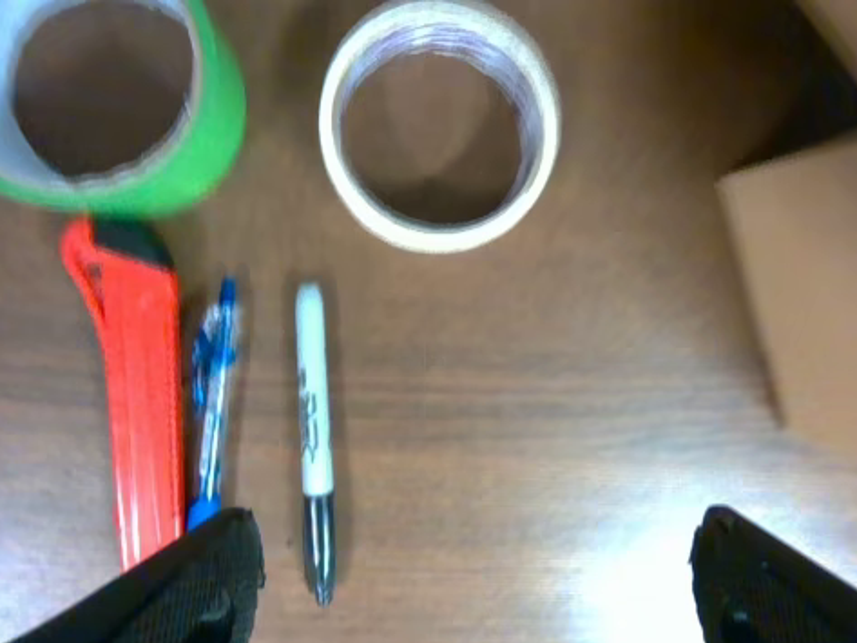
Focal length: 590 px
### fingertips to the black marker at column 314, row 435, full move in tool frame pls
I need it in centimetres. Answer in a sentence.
The hand-frame displacement from the fingertips to the black marker at column 314, row 435 is 6.8 cm left, 7.2 cm down and 12.4 cm forward.

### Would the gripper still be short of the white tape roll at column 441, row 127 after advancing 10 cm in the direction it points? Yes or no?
yes

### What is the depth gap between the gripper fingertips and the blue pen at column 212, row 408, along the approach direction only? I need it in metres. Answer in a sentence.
Along the tool axis, the blue pen at column 212, row 408 sits beyond the tool tip by 0.124 m.

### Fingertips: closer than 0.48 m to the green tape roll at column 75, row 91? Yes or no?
yes

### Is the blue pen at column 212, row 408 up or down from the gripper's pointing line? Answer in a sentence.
To aim directly at the blue pen at column 212, row 408, the end effector must shift, in its own frame, down.

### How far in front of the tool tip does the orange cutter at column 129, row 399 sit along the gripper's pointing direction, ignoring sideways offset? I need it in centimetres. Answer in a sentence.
The forward distance from the fingertips along the gripper's pointing direction to the orange cutter at column 129, row 399 is 11.6 cm.

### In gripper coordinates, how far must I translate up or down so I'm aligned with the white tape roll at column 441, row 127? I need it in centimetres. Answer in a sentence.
For the arm to point straight at the white tape roll at column 441, row 127, its up/down shift in the gripper's frame is 3.9 cm up.

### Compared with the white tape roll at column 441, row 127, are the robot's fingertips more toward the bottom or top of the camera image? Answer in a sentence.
The robot's fingertips are nearer the bottom of the camera image than the white tape roll at column 441, row 127.

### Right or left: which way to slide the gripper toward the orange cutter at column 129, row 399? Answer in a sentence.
Measured against the claw, the orange cutter at column 129, row 399 lies left.

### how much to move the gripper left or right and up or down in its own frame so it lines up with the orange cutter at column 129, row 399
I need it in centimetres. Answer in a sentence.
To line the gripper up with the orange cutter at column 129, row 399 in its own frame, it should move 13.3 cm left and 5.0 cm down.

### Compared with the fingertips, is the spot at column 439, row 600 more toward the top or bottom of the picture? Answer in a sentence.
The spot at column 439, row 600 is nearer the bottom of the picture than the fingertips.

